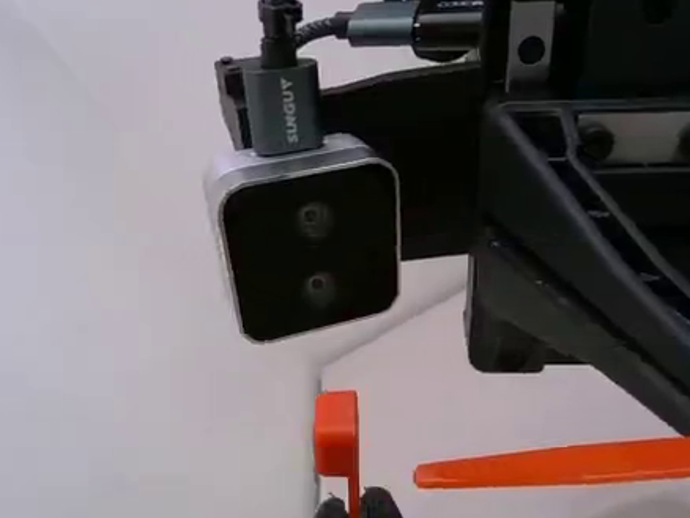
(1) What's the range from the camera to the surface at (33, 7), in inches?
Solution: approx. 32.1 in
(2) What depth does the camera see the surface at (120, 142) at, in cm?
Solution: approx. 89.5 cm
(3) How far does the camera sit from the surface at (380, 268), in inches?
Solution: approx. 6.1 in
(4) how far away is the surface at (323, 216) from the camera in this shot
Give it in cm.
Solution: approx. 14.3 cm
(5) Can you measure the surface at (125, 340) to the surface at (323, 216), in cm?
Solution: approx. 57.5 cm
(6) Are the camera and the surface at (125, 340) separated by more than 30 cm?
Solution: yes
